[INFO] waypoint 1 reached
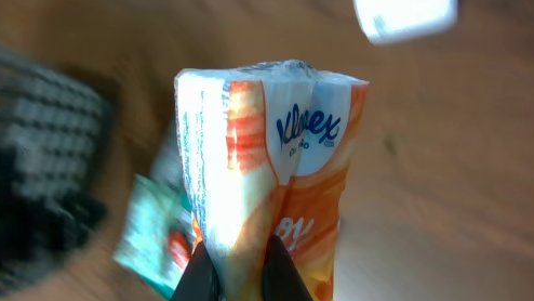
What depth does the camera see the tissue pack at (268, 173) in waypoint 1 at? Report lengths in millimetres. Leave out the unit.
80
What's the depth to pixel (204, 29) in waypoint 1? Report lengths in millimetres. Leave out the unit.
523
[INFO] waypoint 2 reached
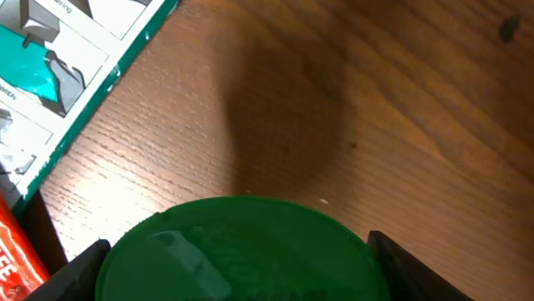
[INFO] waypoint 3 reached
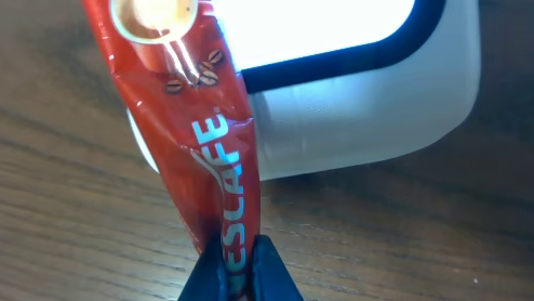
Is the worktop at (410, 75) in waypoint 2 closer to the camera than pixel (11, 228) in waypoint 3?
no
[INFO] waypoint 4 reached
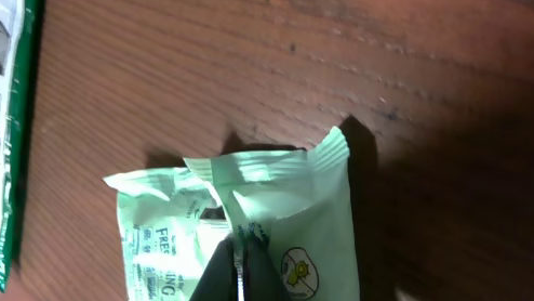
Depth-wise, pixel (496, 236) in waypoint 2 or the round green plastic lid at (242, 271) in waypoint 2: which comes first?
round green plastic lid at (242, 271) in waypoint 2
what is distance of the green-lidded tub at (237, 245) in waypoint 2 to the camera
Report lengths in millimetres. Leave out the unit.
79
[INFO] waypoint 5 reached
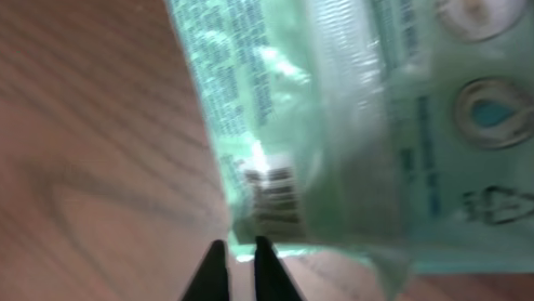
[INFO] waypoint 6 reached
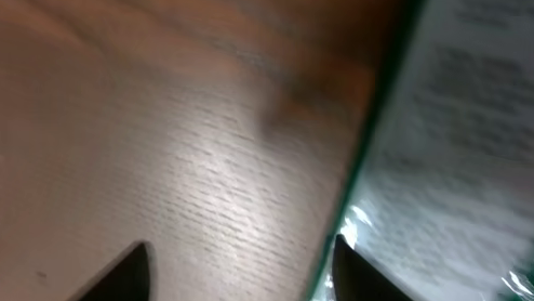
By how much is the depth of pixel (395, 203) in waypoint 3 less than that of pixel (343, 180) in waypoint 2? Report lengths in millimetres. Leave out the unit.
59
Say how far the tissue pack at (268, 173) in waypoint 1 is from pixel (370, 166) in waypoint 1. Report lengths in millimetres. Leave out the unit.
347
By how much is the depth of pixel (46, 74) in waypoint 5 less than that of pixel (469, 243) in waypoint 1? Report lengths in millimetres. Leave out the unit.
231
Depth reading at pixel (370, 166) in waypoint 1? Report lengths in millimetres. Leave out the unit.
407
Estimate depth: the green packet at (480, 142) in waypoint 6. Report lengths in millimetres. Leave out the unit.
116
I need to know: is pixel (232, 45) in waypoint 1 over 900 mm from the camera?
no
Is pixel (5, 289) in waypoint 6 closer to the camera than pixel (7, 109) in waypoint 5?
no
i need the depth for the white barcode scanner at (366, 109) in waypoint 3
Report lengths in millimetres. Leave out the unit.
94
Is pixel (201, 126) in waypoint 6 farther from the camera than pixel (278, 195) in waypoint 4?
yes
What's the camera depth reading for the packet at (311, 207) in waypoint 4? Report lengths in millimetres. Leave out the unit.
86
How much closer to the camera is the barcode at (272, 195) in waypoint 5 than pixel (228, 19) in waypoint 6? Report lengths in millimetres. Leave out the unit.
35
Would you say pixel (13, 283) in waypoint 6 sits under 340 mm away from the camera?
yes
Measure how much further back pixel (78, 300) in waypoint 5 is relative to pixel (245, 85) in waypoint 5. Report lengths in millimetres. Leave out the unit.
100
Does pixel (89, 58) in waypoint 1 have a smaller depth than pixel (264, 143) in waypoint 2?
no
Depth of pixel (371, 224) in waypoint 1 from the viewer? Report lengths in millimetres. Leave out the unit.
400
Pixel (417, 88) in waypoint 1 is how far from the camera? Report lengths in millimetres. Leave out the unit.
396
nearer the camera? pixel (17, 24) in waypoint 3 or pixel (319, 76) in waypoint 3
pixel (319, 76) in waypoint 3
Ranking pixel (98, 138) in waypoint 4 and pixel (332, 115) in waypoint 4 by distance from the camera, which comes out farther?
pixel (98, 138) in waypoint 4
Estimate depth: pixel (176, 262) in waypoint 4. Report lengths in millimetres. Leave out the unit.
103
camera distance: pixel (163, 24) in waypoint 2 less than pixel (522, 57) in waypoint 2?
yes
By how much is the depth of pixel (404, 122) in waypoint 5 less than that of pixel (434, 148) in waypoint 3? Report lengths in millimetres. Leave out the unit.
79
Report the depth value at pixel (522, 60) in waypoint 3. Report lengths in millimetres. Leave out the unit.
147
